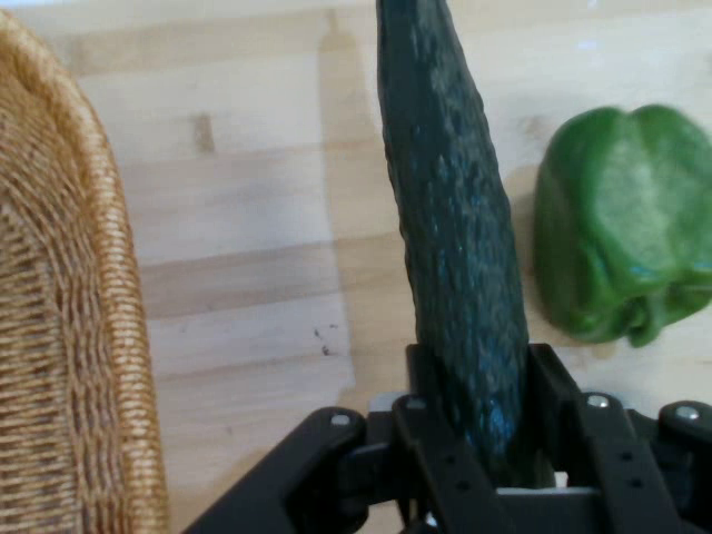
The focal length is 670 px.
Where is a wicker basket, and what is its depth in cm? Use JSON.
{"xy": [80, 442], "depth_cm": 25.2}
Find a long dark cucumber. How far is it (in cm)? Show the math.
Location: (453, 206)
Edges: (406, 251), (512, 232)
Span in pixels = sqrt((512 - 406)**2 + (251 - 232)**2) = 108 px
True span ~ 2.7 cm
Depth = focal length * true span / span in pixels = 670 * 2.7 / 108 = 16.8 cm
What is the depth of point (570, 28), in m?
0.330
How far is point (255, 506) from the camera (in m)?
0.105
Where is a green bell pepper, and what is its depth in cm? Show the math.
Location: (624, 199)
Edges: (623, 112), (623, 335)
Span in pixels = 335 - 112 = 223 px
True span ~ 8.5 cm
Depth = focal length * true span / span in pixels = 670 * 8.5 / 223 = 25.5 cm
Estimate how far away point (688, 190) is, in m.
0.234
